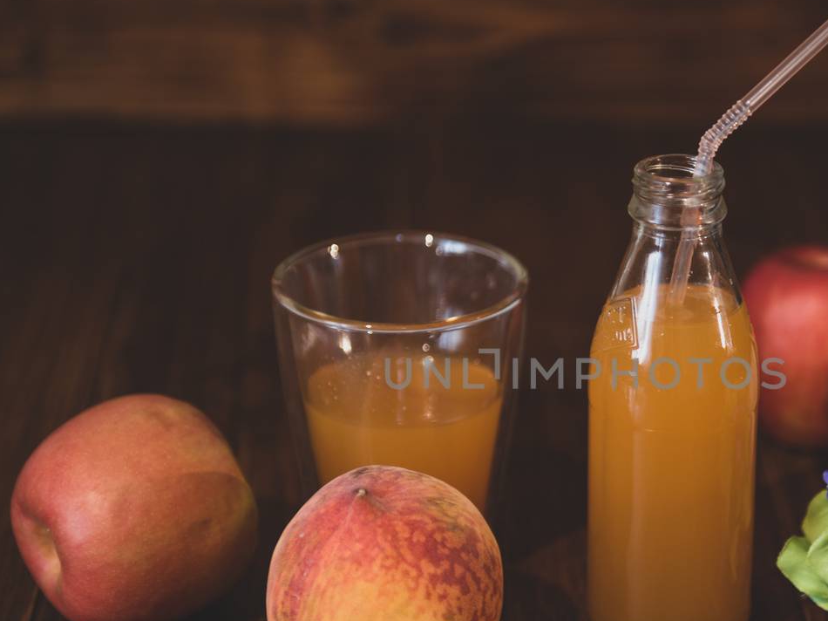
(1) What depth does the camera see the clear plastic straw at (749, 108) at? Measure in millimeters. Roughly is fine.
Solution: The camera is 736 mm from the clear plastic straw at (749, 108).
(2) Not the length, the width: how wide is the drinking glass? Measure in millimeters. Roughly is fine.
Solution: Around 96 mm, I'd say.
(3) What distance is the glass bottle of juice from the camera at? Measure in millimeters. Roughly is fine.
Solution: Roughly 750 mm.
